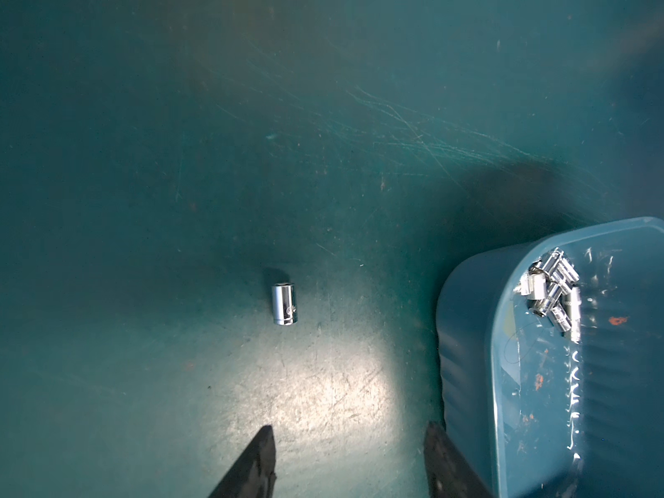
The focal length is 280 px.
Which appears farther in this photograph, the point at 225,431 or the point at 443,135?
the point at 443,135

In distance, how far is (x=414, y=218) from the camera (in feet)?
0.591

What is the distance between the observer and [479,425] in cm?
14.5

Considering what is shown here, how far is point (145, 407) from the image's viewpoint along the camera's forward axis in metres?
0.148

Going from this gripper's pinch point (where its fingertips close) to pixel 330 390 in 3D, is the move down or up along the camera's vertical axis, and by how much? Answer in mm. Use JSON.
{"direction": "down", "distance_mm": 29}

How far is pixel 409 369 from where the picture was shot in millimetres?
185

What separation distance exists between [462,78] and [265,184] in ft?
0.480

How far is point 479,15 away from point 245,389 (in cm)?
26.7

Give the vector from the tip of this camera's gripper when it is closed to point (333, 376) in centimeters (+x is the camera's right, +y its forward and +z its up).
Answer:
(-0.5, 7.8, -2.1)

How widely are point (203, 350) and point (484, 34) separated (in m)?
0.258

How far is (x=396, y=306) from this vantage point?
0.180 m

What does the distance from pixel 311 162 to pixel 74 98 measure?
0.356 feet

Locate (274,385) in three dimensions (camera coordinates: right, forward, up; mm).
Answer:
(-33, 163, -75)

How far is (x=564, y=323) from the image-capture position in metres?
0.214

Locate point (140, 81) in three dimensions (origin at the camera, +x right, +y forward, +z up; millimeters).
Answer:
(-90, 142, 74)

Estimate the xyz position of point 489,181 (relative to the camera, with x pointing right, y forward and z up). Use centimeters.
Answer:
(11.3, 19.4, 4.5)

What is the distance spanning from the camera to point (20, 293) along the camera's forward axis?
13.4 centimetres

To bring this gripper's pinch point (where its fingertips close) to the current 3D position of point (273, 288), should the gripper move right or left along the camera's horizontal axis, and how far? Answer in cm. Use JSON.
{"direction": "left", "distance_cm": 3.8}

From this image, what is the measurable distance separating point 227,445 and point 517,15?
1.056 feet

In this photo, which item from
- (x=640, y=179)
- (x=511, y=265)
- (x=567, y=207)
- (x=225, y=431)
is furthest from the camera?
(x=640, y=179)

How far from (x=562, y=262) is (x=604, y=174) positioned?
0.297ft

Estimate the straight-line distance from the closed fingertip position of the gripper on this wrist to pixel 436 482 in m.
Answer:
0.031

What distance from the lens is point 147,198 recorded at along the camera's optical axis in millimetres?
144

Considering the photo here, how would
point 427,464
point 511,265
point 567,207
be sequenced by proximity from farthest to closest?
point 567,207 → point 511,265 → point 427,464

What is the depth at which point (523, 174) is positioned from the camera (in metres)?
0.202

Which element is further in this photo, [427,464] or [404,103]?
[404,103]
